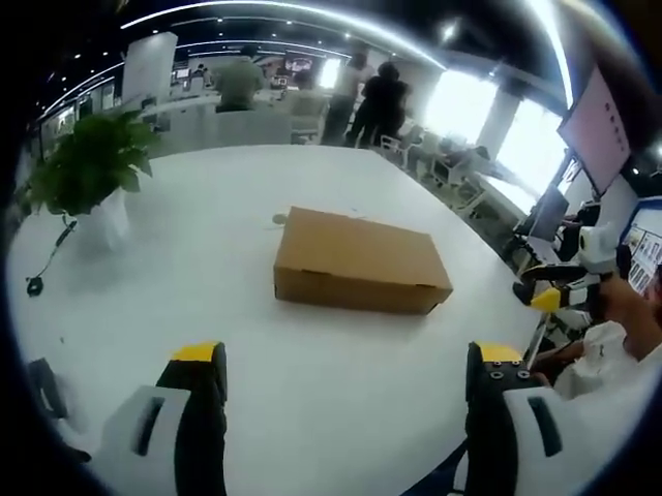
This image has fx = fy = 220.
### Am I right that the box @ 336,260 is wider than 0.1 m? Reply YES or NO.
YES.

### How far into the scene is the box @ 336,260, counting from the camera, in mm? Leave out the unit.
329

